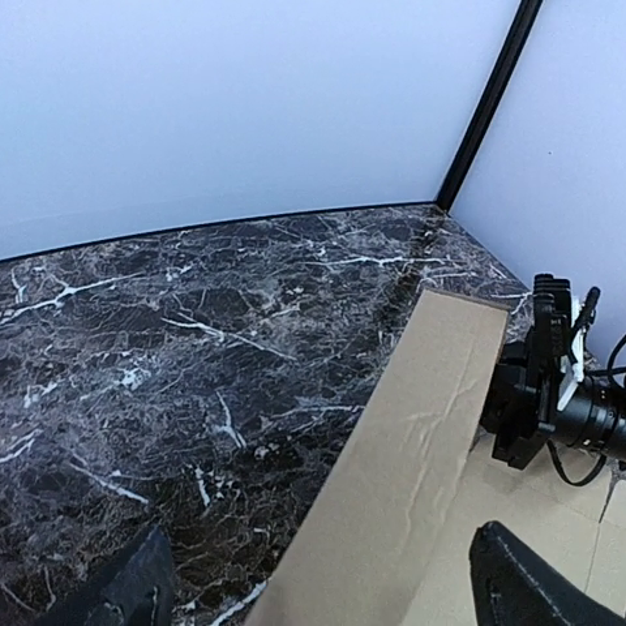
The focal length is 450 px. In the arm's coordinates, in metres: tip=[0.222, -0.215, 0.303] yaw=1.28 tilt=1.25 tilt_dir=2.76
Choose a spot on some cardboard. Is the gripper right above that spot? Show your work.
Cardboard: pixel (376, 554)
Spot straight below the gripper: (264, 613)
Error right in the picture ≈ 0.045 m
Error up in the picture ≈ 0.025 m
Picture right, in the arm's axes = (cos(yaw), sin(yaw)) = (cos(1.28), sin(1.28)) = (0.287, 0.958)
Picture up, in the arm's axes = (-sin(yaw), cos(yaw)) = (-0.958, 0.287)
Move = error right × picture right + error up × picture up = 0.045 × (0.287, 0.958) + 0.025 × (-0.958, 0.287) = (-0.011, 0.050) m
New position = tip + move = (0.222, -0.215) + (-0.011, 0.050) = (0.211, -0.165) m
Length of the move = √((-0.011)² + 0.050²) = 0.051 m
Lined up (within 0.02 m)? 0.051 ≥ 0.02, so no
